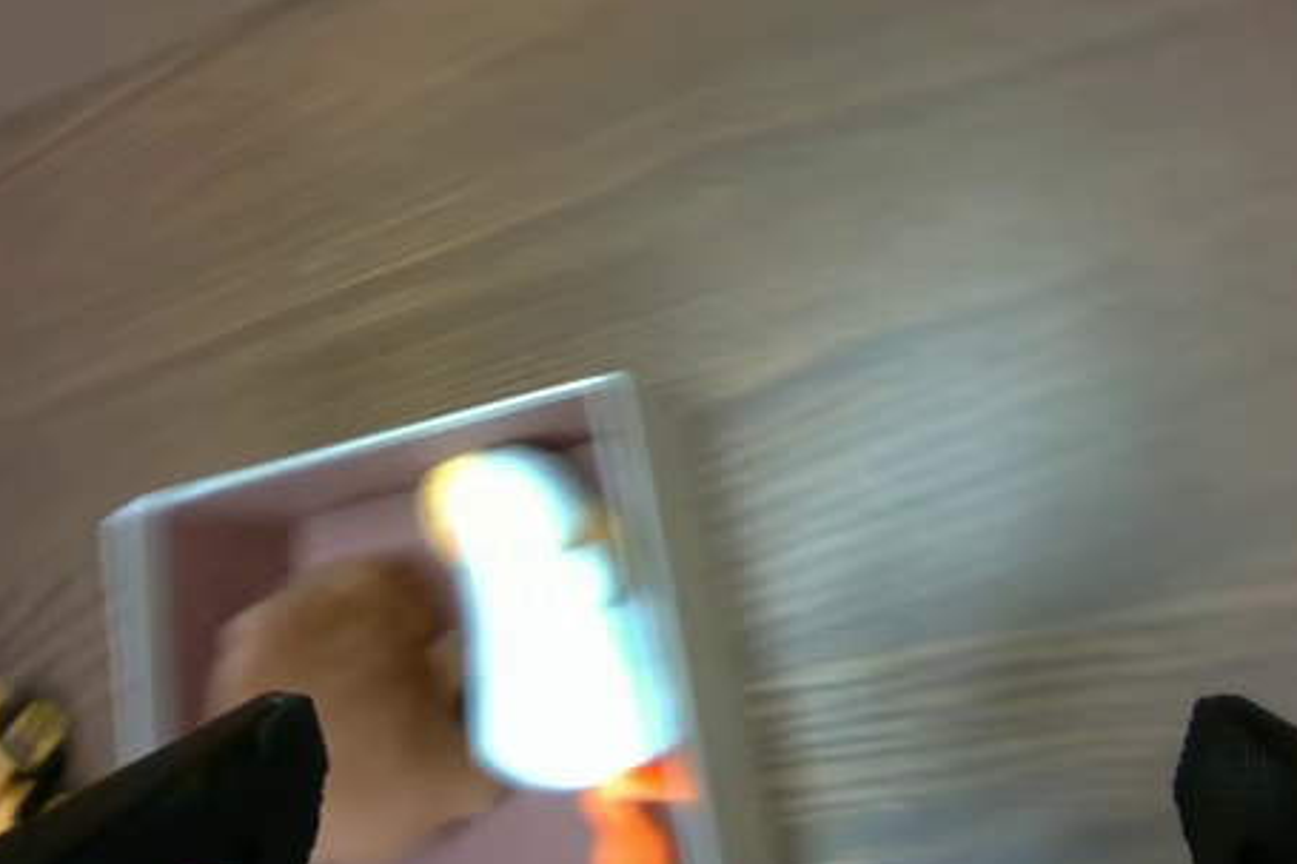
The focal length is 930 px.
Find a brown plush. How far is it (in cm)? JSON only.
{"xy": [340, 640], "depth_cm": 32.6}
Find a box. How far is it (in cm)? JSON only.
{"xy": [209, 540], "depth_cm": 36.0}
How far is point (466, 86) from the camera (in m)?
0.43
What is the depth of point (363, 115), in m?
0.44
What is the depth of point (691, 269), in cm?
39.0
